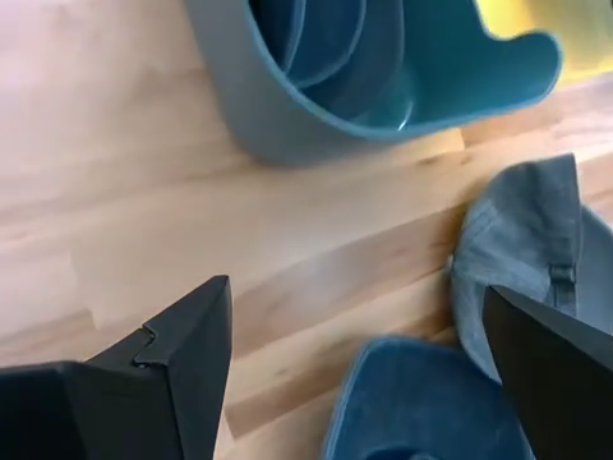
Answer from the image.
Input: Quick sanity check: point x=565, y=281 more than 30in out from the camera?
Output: no
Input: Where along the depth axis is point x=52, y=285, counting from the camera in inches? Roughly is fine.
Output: about 9in
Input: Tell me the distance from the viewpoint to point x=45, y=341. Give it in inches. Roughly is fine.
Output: about 9in
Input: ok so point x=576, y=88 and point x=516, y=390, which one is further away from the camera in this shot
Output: point x=576, y=88
